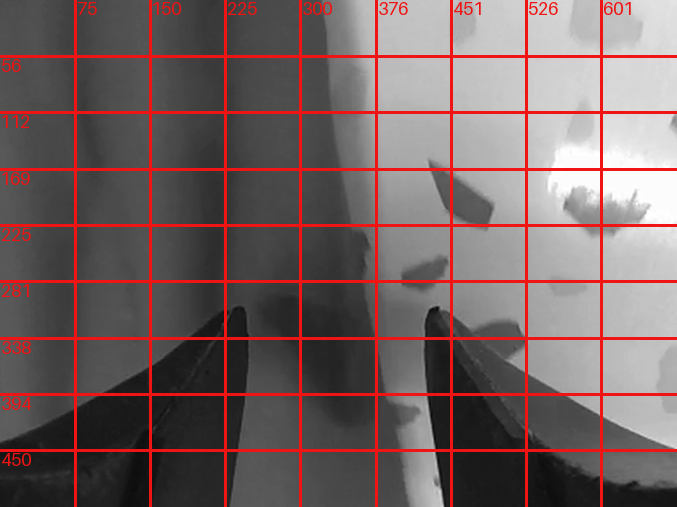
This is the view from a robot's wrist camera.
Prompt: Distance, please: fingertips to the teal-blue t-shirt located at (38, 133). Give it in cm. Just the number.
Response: 8.0

